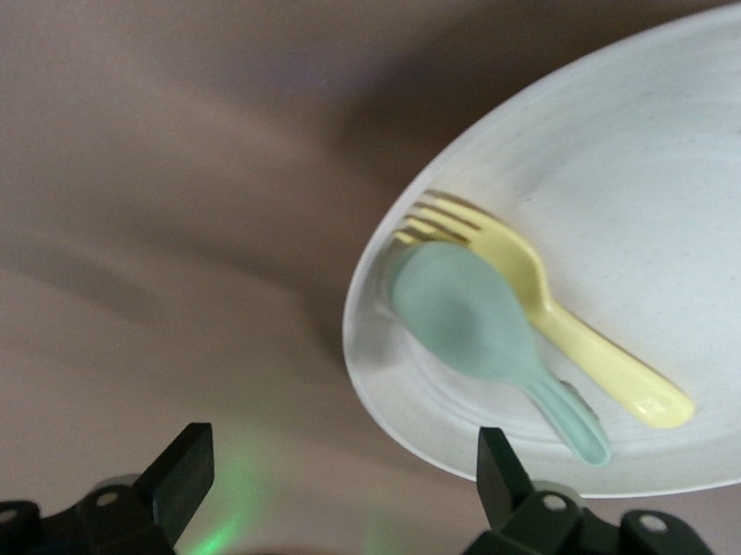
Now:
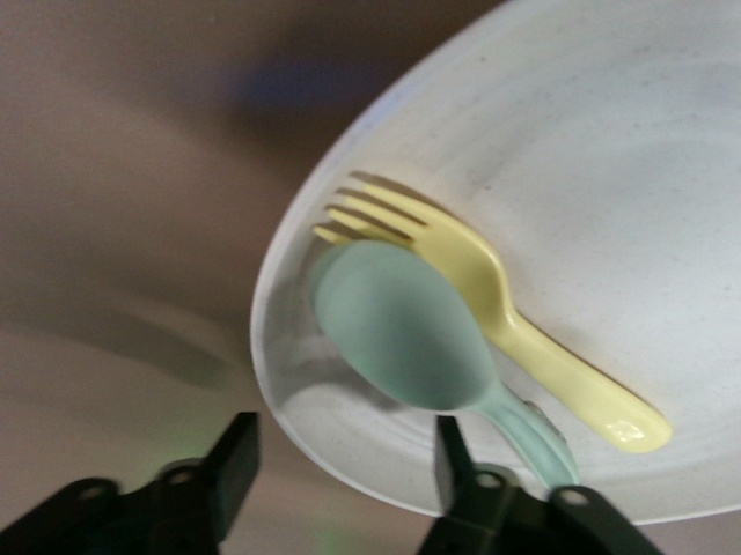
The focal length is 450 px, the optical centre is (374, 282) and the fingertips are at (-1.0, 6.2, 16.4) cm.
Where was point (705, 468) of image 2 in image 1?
[726, 443]
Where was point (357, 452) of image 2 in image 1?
[417, 423]
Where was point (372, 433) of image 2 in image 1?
[429, 407]
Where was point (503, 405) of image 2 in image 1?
[542, 383]
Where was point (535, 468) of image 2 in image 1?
[571, 443]
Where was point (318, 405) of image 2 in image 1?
[387, 379]
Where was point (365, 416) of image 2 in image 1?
[424, 391]
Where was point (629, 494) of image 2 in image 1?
[658, 467]
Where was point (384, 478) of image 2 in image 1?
[439, 447]
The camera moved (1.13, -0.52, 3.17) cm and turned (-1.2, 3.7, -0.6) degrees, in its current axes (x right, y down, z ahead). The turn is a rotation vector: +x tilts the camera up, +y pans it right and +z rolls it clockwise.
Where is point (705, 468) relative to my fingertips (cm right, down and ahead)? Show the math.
Match in image 1: (726, 443)
Lens distortion: small
Without the rotation = (726, 443) rotated by (1.2, -3.7, 0.6) degrees = (678, 429)
Shift in y = 429 - 468 = -39 px
Pixels from centre = 429 - 282 = 147 px
Depth = (focal length * move down - pixels from centre * move ahead) / shift = (450 * (-0.52) - 147 * 3.17) / (-39) = (-234 - 465.99) / (-39) = -699.99 / (-39) = 17.9 cm
Right of the camera ≈ 13.3 cm
Down from the camera ≈ 7.5 cm
From the fingertips = (right, down, depth) - fingertips = (13.3, 7.5, 17.9) - (-1.0, 6.2, 16.4) = (14.3, 1.3, 1.5) cm
Between the fingers? no
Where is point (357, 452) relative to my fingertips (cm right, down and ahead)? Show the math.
Match in image 1: (417, 423)
Lens distortion: small
Without the rotation = (417, 423) rotated by (1.2, -3.7, 0.6) degrees = (386, 412)
Shift in y = 412 - 452 = -40 px
Pixels from centre = 412 - 282 = 130 px
Depth = (focal length * move down - pixels from centre * move ahead) / shift = (450 * (-0.52) - 130 * 3.17) / (-40) = (-234 - 412.1) / (-40) = -646.1 / (-40) = 16.2 cm
Right of the camera = (x - centre x) * depth / focal length = (357 - 374) * 16.2 / 450 = -0.6 cm
Down from the camera = (y - centre y) * depth / focal length = (452 - 282) * 16.2 / 450 = 6.1 cm
From the fingertips = (right, down, depth) - fingertips = (-0.6, 6.1, 16.2) - (-1.0, 6.2, 16.4) = (0.4, -0.1, -0.2) cm
Between the fingers? yes
